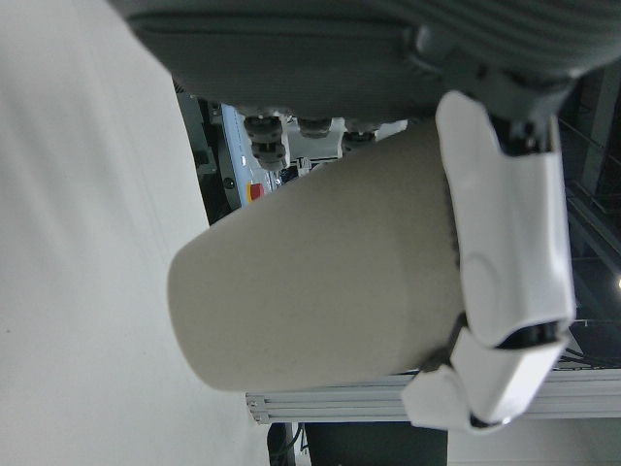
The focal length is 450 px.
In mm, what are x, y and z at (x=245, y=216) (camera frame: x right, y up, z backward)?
(-19, 4, -126)

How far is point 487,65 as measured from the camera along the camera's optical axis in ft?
0.22

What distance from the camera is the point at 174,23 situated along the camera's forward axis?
75 millimetres

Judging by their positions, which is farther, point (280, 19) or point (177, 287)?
point (177, 287)

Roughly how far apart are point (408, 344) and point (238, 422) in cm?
55.2

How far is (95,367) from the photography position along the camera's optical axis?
300mm

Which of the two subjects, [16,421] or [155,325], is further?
[155,325]

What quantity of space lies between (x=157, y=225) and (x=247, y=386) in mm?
299

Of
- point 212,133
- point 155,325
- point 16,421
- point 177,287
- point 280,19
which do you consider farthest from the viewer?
point 212,133

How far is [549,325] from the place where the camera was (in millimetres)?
80

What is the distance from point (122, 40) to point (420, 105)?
345mm

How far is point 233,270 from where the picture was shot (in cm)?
12.0

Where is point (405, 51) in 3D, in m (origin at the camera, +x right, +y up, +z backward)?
(0.016, 0.030, -0.075)

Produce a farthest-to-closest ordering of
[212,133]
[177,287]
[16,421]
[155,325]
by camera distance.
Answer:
[212,133] > [155,325] > [16,421] > [177,287]

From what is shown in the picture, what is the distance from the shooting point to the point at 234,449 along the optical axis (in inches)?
22.61

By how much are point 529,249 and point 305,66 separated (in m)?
0.05

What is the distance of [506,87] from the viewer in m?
0.07

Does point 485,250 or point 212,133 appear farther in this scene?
point 212,133

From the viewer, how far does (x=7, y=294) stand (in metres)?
0.23

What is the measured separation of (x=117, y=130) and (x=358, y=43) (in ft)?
1.04

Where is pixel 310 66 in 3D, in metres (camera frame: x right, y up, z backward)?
(0.000, 0.030, -0.081)

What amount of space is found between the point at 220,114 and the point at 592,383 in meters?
0.60

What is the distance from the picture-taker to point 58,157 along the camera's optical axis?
27.6cm
